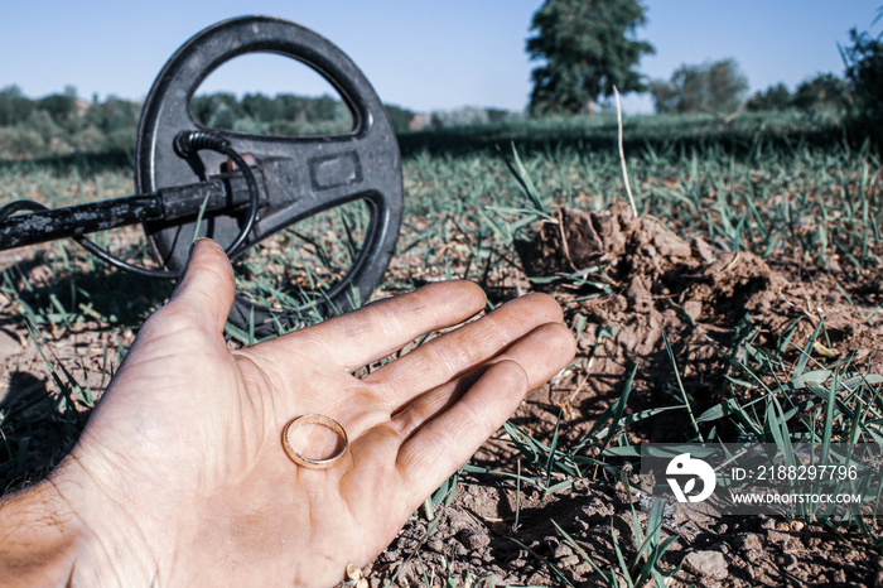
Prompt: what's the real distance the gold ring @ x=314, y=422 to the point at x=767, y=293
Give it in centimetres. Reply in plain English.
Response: The actual distance between the gold ring @ x=314, y=422 and the point at x=767, y=293 is close to 18.3cm.

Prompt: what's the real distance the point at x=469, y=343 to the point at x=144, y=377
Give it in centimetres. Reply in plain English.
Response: The actual distance between the point at x=469, y=343 and the point at x=144, y=377 is close to 11.0cm.

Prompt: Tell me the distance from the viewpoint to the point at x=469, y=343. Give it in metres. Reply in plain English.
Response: The point at x=469, y=343 lies at roughly 0.265m from the camera.

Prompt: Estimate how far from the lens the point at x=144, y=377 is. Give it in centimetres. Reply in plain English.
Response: The camera is separated from the point at x=144, y=377 by 20.8cm.

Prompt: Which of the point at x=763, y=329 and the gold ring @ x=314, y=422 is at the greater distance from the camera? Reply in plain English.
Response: Ranking the point at x=763, y=329 and the gold ring @ x=314, y=422 by depth, the farther comes out as the point at x=763, y=329.

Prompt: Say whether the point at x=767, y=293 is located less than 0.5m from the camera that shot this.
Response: Yes

